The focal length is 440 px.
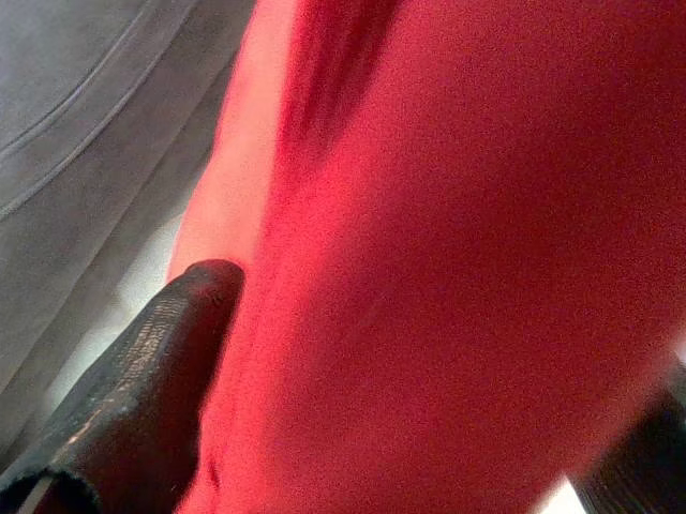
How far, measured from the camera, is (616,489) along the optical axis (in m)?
0.06

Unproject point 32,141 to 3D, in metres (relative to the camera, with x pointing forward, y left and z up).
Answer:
(0.368, 0.269, 0.099)

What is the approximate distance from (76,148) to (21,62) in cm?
7.5

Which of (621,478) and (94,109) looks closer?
(621,478)

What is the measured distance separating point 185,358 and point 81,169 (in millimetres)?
428

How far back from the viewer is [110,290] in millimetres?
627

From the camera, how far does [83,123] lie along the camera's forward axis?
0.39 m

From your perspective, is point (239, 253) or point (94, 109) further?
point (94, 109)

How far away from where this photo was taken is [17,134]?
359 millimetres

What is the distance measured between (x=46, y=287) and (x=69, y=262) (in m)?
0.03

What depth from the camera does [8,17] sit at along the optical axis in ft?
1.13

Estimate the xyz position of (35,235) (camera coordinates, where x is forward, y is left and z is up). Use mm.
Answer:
(398, 288, 21)

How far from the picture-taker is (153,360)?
62 millimetres

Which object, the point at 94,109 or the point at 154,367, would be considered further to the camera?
the point at 94,109

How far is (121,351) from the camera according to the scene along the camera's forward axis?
2.51 inches

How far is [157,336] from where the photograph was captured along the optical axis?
6.6 cm

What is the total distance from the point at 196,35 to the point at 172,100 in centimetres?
7.4
